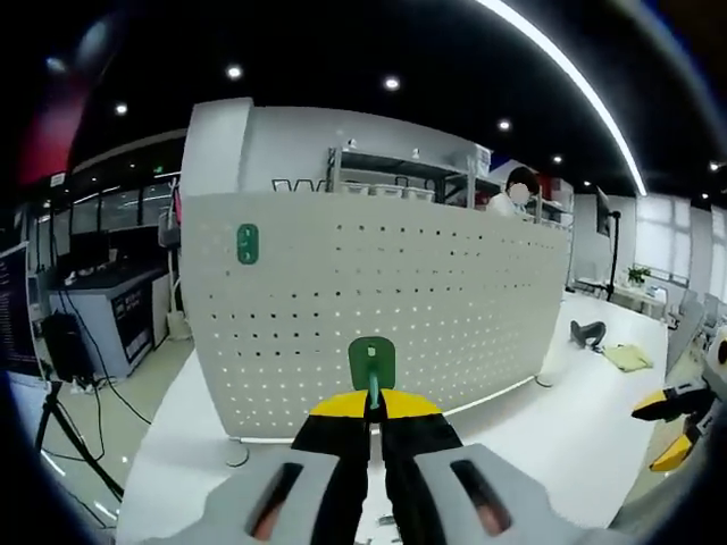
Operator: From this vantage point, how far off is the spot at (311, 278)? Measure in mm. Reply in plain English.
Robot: That's 268 mm.
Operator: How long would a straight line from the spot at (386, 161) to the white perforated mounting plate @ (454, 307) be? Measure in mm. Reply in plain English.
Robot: It's about 2300 mm.
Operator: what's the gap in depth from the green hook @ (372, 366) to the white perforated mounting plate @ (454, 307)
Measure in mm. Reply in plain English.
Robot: My estimate is 218 mm.
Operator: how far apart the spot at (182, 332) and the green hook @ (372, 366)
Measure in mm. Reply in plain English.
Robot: Straight line: 2652 mm.
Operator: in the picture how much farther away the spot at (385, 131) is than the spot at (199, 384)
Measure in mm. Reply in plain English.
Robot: Looks like 2190 mm.
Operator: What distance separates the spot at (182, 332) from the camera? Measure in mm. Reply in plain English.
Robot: Close to 1868 mm.
